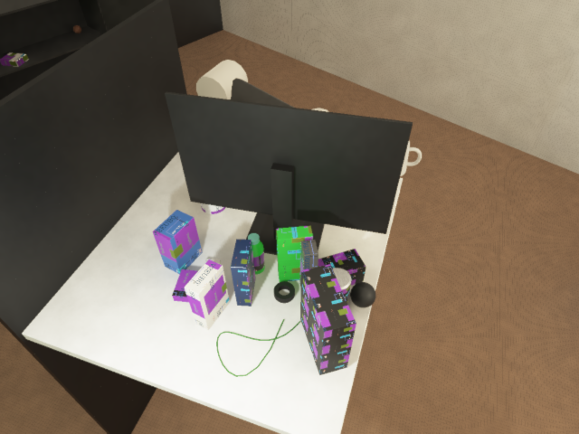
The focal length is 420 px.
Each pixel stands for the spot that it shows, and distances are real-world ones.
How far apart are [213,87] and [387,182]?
576mm

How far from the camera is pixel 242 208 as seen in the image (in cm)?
125.3

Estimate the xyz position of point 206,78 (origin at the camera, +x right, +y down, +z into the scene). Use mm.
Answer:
(-239, -401, 1223)

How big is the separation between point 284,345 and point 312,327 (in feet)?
0.423

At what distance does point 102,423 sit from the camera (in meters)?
1.532

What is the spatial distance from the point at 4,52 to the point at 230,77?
1550 millimetres

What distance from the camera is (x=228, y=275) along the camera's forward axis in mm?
1194

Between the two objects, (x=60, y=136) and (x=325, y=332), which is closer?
(x=325, y=332)

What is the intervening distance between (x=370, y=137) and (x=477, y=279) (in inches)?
64.53

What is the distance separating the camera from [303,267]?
1.048 meters

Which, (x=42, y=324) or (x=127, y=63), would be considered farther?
(x=127, y=63)

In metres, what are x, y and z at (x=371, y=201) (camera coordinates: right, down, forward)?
(0.216, -0.042, 1.115)

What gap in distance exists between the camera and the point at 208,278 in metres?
0.987

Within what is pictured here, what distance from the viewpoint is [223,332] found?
3.500 ft

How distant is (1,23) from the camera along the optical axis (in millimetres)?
2025

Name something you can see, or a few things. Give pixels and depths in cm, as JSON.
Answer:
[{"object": "box", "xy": [290, 251], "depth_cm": 108.6}]

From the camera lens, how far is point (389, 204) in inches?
43.67

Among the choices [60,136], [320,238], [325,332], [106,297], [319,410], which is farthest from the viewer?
[320,238]
